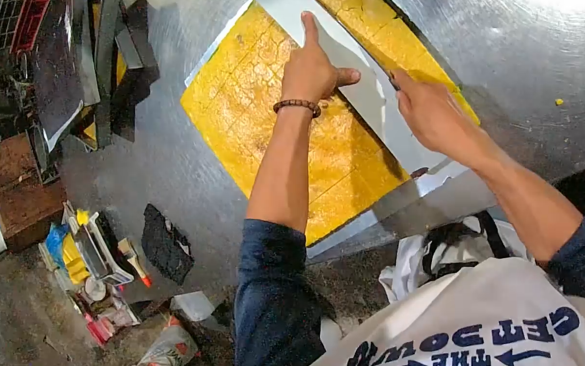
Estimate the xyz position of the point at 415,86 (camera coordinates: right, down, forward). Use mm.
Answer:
(143, -116, 318)

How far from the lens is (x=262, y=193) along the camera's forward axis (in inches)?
13.52

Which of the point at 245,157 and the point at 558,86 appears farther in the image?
the point at 245,157

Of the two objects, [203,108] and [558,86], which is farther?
[203,108]

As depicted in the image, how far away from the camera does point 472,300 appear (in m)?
0.26

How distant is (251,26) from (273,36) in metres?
0.05

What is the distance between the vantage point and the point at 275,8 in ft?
1.43

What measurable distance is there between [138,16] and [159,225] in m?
0.61

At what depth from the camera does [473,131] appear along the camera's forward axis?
0.921ft

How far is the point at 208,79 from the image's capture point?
0.56 meters

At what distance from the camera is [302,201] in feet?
1.17

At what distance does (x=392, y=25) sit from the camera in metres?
0.38

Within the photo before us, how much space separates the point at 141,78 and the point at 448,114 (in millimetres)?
714

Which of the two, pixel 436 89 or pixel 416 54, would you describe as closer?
pixel 436 89

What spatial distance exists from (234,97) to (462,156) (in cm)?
41.7

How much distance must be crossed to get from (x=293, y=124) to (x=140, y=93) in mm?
565

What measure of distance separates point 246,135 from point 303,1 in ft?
0.88

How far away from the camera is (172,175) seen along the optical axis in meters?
0.76

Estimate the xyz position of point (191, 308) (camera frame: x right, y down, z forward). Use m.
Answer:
(-0.721, 0.848, 1.844)

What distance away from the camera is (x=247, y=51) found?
50.4cm

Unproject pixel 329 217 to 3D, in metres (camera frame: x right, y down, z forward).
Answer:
(0.067, 0.063, 0.539)
